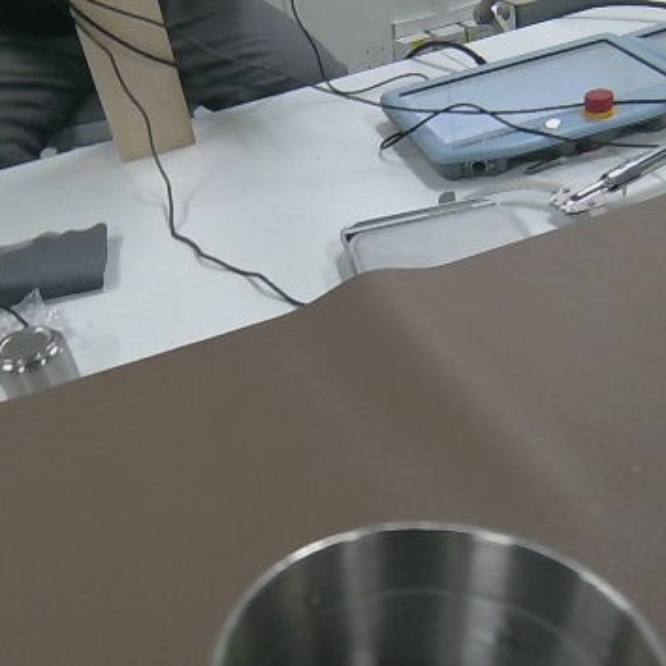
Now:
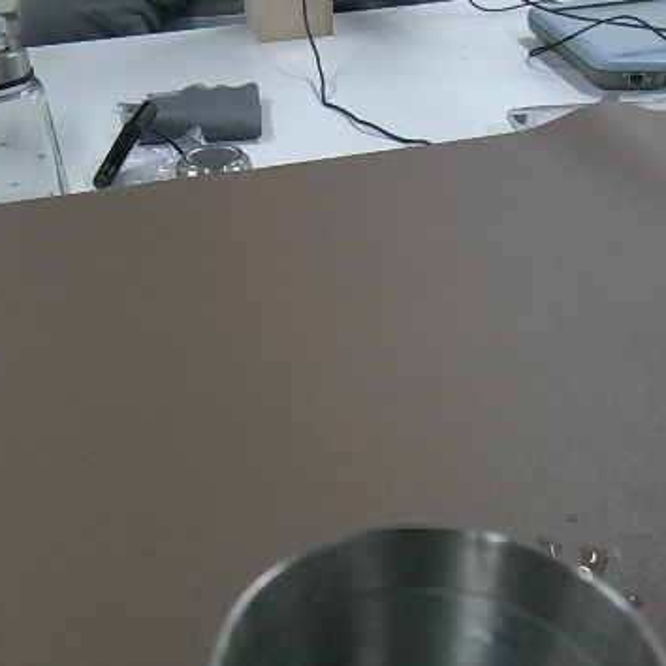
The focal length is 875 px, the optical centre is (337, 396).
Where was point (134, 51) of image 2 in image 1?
[1, 189]
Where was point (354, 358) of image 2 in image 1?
[50, 658]
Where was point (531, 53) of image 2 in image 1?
[384, 143]
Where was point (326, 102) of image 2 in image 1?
[175, 233]
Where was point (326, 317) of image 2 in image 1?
[37, 602]
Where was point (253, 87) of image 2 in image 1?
[101, 228]
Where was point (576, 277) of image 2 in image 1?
[293, 516]
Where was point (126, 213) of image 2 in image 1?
out of view
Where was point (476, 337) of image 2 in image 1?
[175, 614]
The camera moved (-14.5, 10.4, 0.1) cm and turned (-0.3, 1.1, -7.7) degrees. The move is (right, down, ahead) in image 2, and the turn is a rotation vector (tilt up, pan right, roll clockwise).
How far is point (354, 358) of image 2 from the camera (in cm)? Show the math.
In image 1: (50, 658)
Lens distortion: small
Corrected for the turn = (50, 658) rotated by (0.3, -1.1, 7.7) degrees = (-1, 613)
Parallax in x = -1 - 354 = -355 px
Pixels from centre = -1 - 337 = -338 px
Depth = (focal length * move right - pixels from centre * move ahead) / parallax = (875 * (-14.5) - (-338) * 0.1) / (-355) = (-12687.5 - (-33.8)) / (-355) = -12653.7 / (-355) = 35.6 cm
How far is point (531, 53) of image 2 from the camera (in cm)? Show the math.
In image 1: (384, 143)
Lens distortion: small
Corrected for the turn = (384, 143) rotated by (0.3, -1.1, 7.7) degrees = (401, 146)
Parallax in x = 401 - 531 = -130 px
Pixels from centre = 401 - 337 = 64 px
Depth = (focal length * move right - pixels from centre * move ahead) / parallax = (875 * (-14.5) - 64 * 0.1) / (-130) = (-12687.5 - 6.4) / (-130) = -12693.9 / (-130) = 97.6 cm
